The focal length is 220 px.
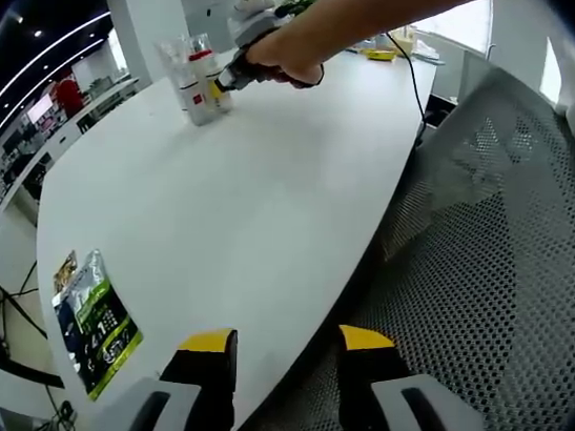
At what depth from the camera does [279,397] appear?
0.116 m

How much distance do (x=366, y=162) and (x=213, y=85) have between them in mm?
286

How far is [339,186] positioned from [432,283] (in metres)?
0.132

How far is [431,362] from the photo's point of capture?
8.9 centimetres

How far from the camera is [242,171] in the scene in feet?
0.832

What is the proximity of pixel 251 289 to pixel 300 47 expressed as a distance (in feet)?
0.778

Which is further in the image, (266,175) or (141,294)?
(266,175)

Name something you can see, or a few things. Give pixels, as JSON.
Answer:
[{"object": "grey mesh chair", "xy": [485, 266]}]

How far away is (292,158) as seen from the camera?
260 mm

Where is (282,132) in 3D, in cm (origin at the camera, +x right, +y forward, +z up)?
(-0.7, 30.0, 11.7)

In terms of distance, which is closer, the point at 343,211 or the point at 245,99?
the point at 343,211

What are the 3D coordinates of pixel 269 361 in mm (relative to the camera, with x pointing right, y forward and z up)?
(-12, 129, -99)

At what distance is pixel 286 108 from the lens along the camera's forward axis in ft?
1.156

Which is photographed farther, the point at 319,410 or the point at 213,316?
the point at 213,316

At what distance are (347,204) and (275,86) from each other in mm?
370

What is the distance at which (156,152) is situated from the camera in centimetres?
32.2

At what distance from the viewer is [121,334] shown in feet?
0.457

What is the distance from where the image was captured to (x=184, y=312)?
154 mm
